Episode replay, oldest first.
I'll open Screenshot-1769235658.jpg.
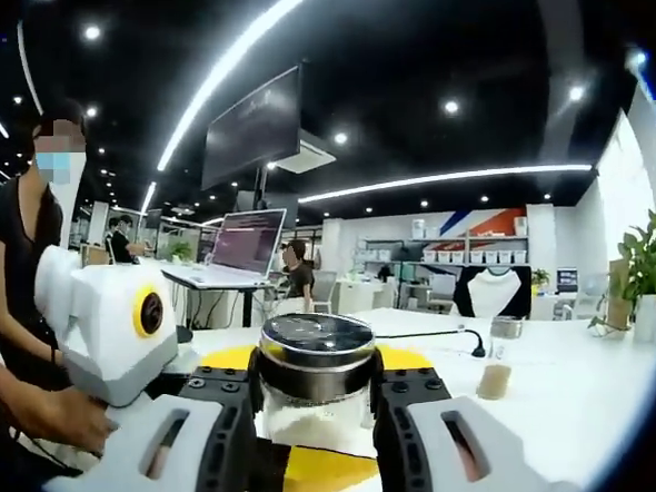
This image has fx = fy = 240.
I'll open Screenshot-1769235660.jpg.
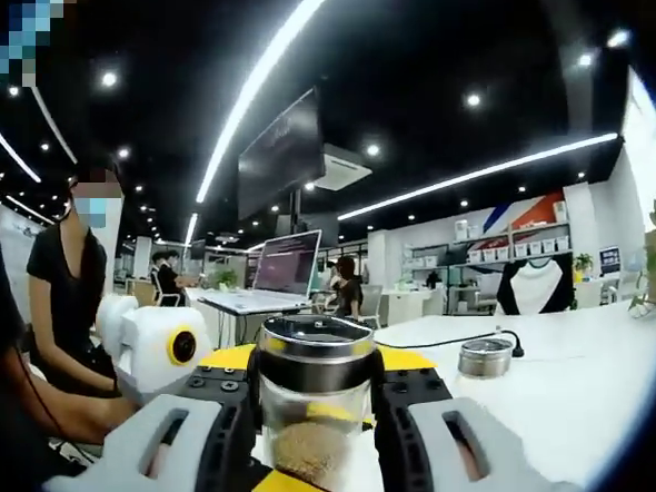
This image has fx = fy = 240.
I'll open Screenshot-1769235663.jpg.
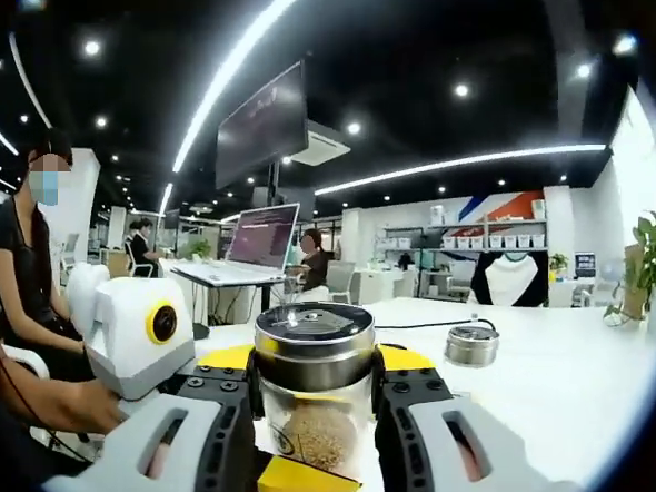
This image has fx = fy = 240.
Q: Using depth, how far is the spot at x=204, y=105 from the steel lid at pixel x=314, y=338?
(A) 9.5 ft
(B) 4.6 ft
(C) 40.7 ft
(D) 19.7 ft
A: (A) 9.5 ft
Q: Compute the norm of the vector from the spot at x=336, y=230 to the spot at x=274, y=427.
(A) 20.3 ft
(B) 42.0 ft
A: (A) 20.3 ft
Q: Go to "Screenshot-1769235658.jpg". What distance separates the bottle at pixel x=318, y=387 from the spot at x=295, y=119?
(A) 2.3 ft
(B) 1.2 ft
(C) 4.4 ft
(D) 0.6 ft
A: (A) 2.3 ft
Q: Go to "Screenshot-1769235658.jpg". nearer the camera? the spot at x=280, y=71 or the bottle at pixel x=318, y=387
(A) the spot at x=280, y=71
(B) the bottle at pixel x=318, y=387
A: (B) the bottle at pixel x=318, y=387
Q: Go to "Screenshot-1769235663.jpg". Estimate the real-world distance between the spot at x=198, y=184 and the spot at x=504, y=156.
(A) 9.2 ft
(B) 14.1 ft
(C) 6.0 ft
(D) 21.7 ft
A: (D) 21.7 ft
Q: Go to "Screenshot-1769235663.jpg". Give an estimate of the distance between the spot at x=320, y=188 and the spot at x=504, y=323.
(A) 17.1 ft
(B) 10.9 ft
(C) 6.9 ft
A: (A) 17.1 ft
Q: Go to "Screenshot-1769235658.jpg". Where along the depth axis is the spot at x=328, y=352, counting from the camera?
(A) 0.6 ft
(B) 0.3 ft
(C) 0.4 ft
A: (B) 0.3 ft
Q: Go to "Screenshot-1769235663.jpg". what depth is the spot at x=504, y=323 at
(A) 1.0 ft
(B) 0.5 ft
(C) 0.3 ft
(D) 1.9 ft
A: (D) 1.9 ft
